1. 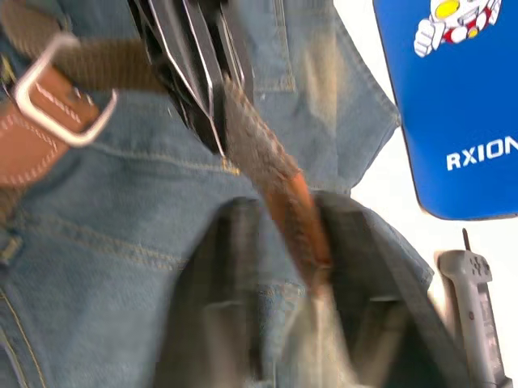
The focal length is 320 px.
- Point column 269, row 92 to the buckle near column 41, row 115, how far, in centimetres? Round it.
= 20
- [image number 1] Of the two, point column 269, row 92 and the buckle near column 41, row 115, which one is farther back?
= point column 269, row 92
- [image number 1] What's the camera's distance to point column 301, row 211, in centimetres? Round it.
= 8
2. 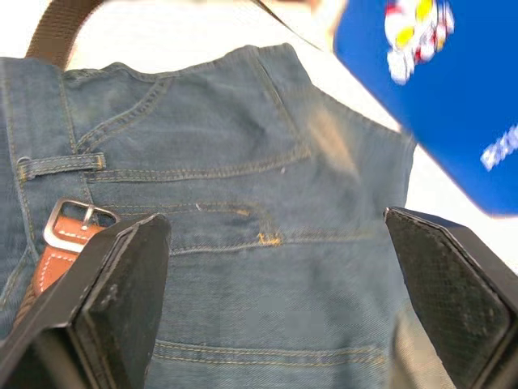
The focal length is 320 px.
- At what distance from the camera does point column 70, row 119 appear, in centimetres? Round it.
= 24
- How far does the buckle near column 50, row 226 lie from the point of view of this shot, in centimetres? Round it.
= 18
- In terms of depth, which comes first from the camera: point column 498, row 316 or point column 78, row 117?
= point column 498, row 316
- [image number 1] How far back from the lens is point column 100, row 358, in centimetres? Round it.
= 18
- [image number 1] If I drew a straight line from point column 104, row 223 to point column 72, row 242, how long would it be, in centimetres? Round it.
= 2
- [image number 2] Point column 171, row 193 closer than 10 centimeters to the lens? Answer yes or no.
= no
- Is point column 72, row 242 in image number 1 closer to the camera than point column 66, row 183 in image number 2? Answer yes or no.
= yes
